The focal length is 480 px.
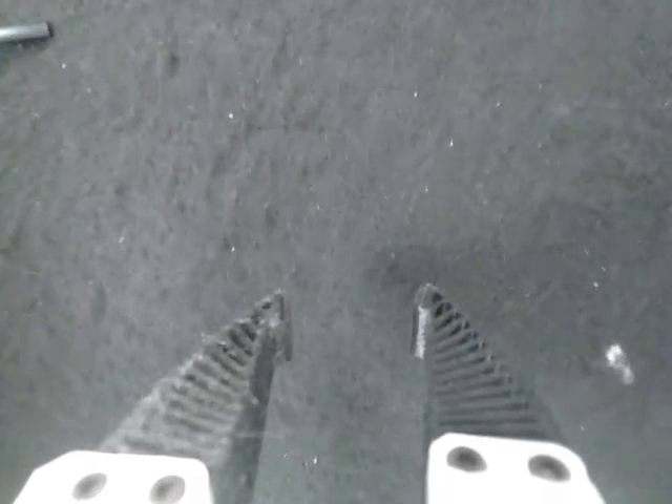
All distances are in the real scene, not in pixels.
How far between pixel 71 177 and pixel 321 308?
0.09m

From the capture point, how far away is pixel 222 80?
0.15 m

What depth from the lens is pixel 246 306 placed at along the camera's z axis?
6.32 inches

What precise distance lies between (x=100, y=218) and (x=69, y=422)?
73mm

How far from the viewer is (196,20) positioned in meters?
0.15

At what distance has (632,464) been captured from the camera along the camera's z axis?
163 millimetres

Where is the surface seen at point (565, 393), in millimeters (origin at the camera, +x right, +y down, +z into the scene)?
(79, 50, 161)

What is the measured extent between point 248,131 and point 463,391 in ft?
0.34

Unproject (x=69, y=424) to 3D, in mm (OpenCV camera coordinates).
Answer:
(-91, 63, 167)

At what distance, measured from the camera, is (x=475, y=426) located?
86 millimetres

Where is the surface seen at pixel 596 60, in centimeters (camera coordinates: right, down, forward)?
(8.3, -5.8, 15.0)

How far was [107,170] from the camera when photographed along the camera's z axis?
157 mm

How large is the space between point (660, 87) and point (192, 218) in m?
0.16

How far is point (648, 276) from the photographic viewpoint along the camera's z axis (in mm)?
156

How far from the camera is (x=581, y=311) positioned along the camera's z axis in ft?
0.52

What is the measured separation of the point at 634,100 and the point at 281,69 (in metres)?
0.11

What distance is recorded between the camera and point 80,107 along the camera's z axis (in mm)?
155

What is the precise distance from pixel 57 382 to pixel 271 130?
114 mm
